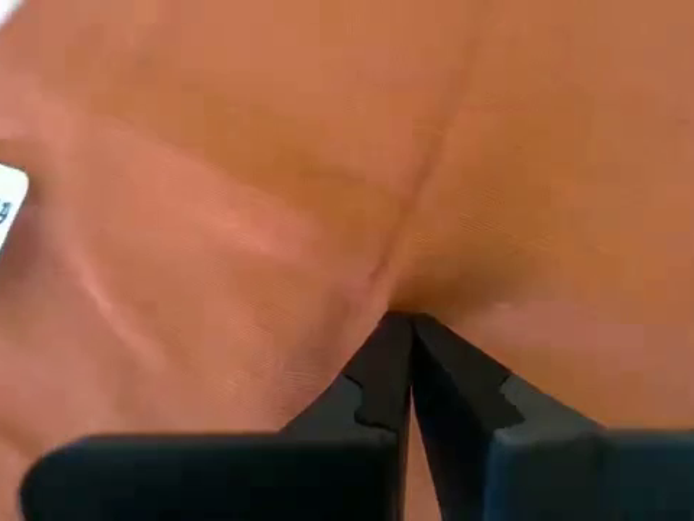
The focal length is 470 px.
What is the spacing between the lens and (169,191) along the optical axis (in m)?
0.112

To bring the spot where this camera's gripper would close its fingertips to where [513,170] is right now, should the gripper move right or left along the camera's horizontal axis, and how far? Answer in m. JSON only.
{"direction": "right", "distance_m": 0.022}

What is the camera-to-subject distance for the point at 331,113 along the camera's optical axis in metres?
0.106

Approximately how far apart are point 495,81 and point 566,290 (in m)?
0.047

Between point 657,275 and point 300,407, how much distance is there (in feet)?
0.272

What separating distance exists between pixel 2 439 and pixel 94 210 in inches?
2.41

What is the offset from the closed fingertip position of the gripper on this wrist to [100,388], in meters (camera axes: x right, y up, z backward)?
(-0.074, -0.013, -0.007)

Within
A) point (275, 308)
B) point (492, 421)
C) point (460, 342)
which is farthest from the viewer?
point (275, 308)

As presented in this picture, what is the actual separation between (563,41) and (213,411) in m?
0.113

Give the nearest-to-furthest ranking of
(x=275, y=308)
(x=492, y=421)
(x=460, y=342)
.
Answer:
(x=492, y=421), (x=460, y=342), (x=275, y=308)

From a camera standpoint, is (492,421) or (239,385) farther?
(239,385)

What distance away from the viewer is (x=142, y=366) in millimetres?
114

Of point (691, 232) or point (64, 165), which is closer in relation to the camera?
point (691, 232)

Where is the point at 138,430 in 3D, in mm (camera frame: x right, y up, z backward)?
(-50, -41, -115)

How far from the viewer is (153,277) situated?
0.113m

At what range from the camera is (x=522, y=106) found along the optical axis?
0.325 feet

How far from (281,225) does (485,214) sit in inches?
1.79

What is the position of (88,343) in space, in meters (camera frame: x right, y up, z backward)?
(-0.062, -0.020, -0.115)

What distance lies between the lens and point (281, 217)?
10.8 cm

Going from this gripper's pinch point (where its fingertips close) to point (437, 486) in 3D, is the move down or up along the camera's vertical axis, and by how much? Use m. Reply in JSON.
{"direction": "down", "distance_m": 0.022}

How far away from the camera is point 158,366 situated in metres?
0.113

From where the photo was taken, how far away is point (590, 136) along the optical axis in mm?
98

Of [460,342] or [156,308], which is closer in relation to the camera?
[460,342]

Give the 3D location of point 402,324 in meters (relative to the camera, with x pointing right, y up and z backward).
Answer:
(0.012, -0.013, -0.097)

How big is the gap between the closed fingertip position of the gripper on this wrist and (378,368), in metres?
0.034

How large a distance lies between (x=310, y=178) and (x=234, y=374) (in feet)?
0.159

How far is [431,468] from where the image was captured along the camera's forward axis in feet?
0.283
